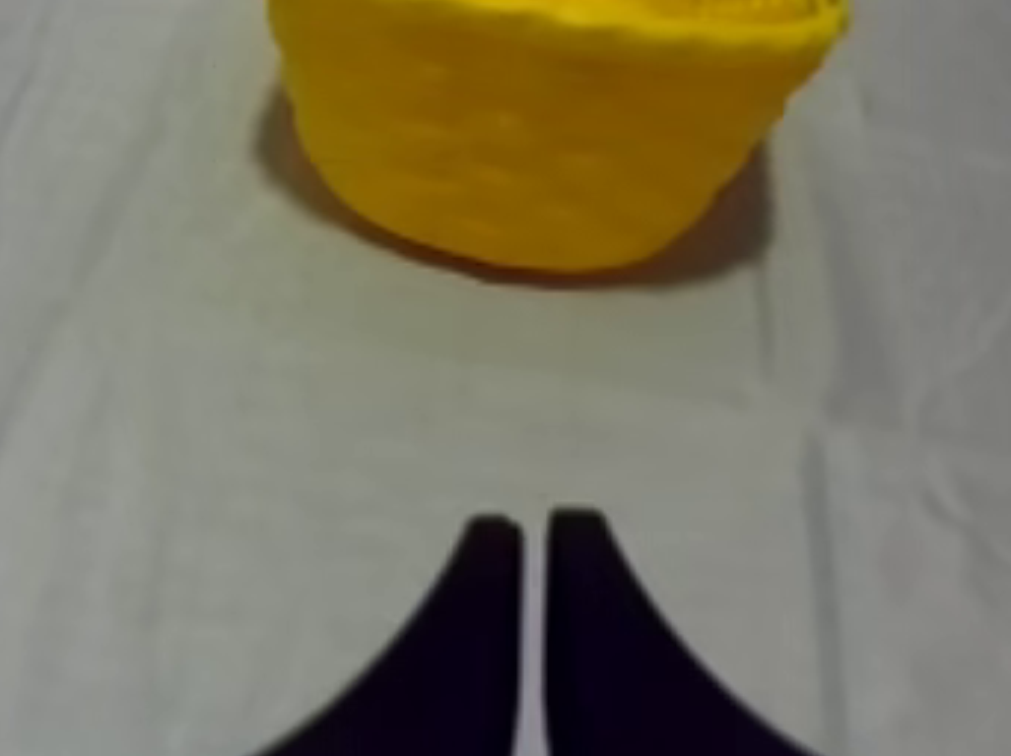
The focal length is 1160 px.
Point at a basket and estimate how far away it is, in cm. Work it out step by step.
Pixel: (557, 140)
Edge pixels: (270, 29), (846, 29)
Span in pixels = 846 - 270 = 576 px
Physical span: about 16.9 cm
Depth = focal length * physical span / span in pixels = 1160 * 16.9 / 576 = 34.0 cm
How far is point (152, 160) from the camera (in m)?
0.379
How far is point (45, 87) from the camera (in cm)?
39.4
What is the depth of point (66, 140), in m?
0.378
